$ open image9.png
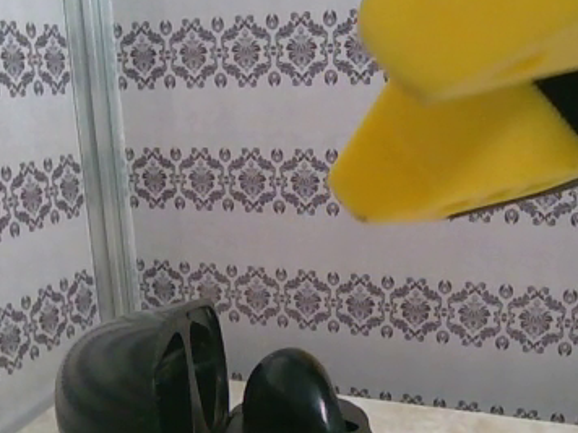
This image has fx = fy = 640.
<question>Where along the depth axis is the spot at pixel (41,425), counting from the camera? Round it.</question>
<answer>59 centimeters.</answer>
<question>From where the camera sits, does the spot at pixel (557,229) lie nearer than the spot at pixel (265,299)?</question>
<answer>Yes.</answer>
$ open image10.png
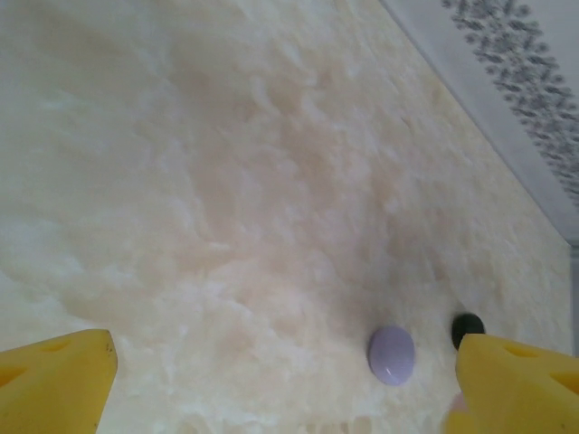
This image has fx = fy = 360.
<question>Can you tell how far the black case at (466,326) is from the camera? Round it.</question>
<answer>39 centimeters.</answer>
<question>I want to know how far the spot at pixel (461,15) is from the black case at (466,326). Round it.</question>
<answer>36 centimeters.</answer>
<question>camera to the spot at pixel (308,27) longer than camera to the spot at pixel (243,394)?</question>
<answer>Yes.</answer>
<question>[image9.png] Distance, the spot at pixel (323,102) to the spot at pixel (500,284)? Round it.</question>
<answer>25 centimeters.</answer>
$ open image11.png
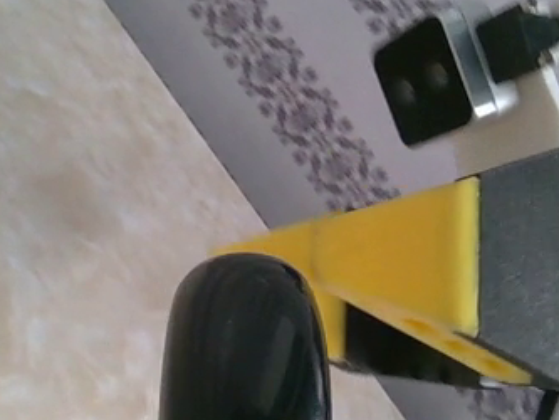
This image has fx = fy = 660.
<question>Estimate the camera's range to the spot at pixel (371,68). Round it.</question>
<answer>63 centimeters.</answer>
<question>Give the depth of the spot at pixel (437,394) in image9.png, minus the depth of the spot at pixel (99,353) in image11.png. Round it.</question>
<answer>32 centimeters.</answer>
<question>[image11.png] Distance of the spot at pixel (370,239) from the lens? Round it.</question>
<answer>15 centimeters.</answer>
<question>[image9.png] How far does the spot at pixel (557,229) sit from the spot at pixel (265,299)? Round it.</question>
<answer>32 centimeters.</answer>
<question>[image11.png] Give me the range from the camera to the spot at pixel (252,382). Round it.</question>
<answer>7 centimeters.</answer>
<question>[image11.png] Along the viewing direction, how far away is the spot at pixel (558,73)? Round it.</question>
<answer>59 centimeters.</answer>
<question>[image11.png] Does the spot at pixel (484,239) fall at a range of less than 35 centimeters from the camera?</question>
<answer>Yes.</answer>
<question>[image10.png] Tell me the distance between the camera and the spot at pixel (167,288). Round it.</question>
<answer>21 centimeters.</answer>
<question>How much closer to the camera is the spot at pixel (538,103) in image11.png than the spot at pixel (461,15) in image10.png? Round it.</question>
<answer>20 centimeters.</answer>
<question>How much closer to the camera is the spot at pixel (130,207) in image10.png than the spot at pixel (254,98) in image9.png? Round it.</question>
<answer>48 centimeters.</answer>
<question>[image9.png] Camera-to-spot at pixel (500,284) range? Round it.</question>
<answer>63 centimeters.</answer>
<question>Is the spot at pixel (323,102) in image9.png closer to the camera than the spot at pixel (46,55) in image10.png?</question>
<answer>No.</answer>
